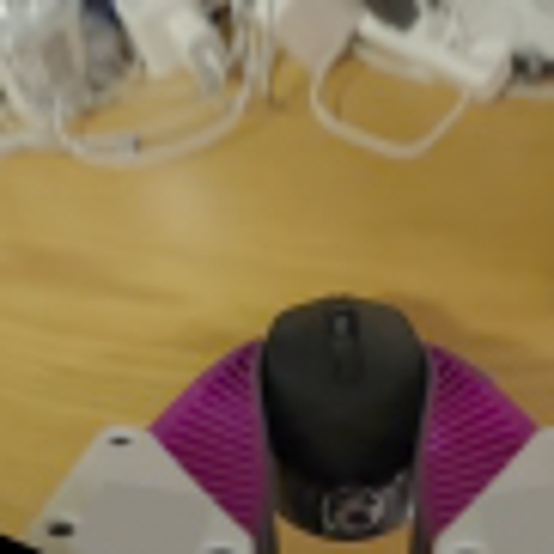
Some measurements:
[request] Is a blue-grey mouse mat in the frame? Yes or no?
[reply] no
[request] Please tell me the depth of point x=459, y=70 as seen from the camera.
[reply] ~12.7 inches
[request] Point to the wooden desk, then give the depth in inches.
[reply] x=112, y=289, 11.5 inches
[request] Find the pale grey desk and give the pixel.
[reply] not in this picture
